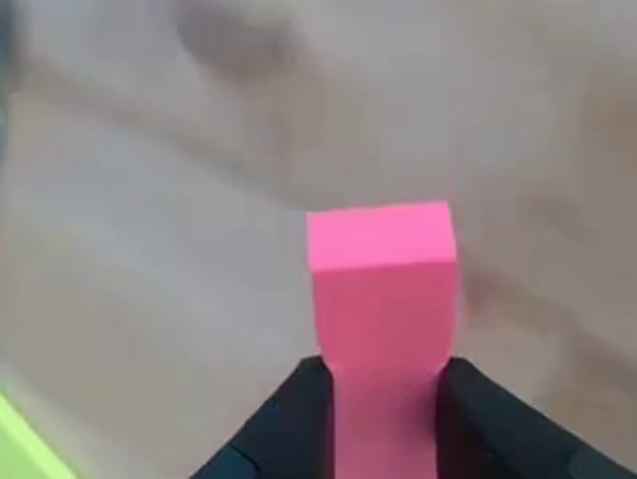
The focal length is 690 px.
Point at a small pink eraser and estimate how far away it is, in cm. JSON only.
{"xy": [380, 281], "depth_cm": 9.4}
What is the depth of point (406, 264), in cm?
9.3
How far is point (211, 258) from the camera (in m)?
0.173
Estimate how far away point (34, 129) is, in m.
0.188
